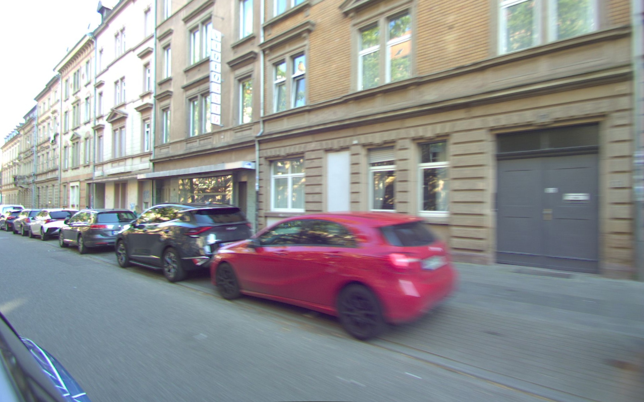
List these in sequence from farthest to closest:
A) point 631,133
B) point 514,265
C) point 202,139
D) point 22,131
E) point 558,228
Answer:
point 22,131, point 202,139, point 514,265, point 558,228, point 631,133

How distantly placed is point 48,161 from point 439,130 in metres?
45.5

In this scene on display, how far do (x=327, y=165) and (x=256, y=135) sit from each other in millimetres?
4067

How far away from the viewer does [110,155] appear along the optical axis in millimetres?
24632

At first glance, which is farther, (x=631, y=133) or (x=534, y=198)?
(x=534, y=198)

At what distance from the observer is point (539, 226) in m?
7.44

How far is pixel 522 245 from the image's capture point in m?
7.69

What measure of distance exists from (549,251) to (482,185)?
1.95 m

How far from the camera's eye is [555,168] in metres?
7.31

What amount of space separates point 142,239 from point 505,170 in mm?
8627

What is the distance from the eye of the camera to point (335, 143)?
35.4 feet

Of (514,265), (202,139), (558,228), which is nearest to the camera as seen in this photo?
(558,228)

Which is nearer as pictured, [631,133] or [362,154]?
[631,133]

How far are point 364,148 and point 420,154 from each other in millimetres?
1725

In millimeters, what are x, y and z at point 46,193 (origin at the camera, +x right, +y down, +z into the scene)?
(-31136, -759, 38491)

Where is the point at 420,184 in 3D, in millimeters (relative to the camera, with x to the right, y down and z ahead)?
(2888, -431, 9321)

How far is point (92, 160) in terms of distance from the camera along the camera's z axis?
27.7 meters

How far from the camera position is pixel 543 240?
7.41 metres

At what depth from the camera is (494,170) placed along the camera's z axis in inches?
312

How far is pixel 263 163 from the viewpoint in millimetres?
13203

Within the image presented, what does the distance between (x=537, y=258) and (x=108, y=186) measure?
88.8 feet

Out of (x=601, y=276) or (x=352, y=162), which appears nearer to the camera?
(x=601, y=276)

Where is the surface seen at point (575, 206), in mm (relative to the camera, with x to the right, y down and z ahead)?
(5439, 133, 7048)
